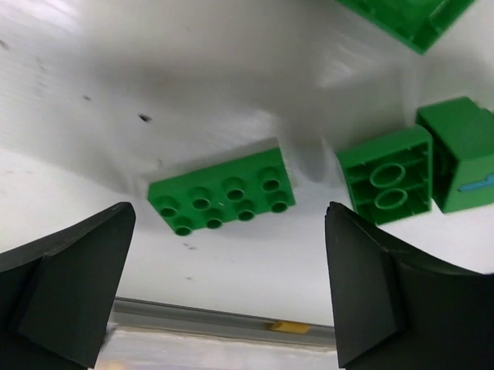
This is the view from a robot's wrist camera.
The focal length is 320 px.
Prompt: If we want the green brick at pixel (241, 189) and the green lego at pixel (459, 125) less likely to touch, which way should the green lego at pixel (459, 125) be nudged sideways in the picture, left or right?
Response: right

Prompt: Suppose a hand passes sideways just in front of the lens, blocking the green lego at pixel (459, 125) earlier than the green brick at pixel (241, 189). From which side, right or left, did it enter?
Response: right

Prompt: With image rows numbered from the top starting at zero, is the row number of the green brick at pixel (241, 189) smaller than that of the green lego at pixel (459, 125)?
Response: no

